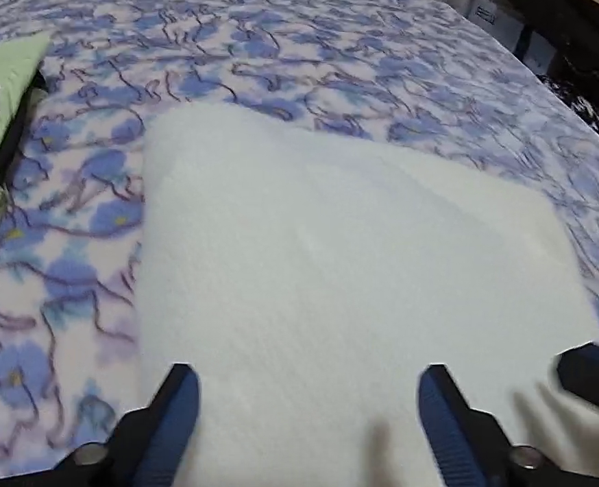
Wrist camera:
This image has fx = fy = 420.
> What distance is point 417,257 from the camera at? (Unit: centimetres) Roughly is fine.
22 cm
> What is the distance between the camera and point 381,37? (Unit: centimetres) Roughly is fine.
63 cm
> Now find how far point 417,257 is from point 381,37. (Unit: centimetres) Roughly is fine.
54 cm
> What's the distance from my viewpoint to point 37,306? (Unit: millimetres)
226 mm
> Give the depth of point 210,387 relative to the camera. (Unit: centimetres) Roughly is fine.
14 cm
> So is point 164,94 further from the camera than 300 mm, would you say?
yes
